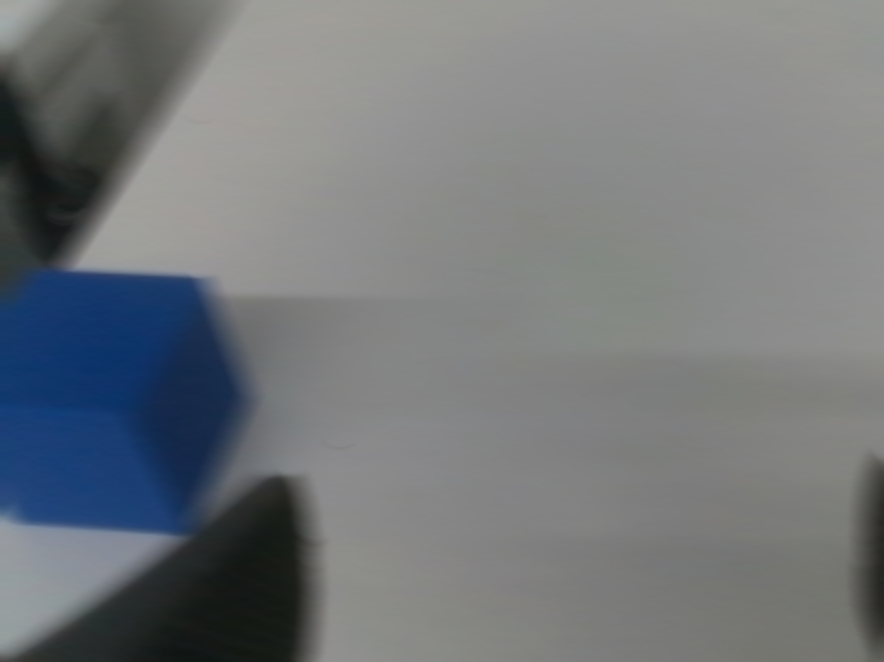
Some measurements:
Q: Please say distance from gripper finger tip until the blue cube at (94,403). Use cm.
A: 14.6
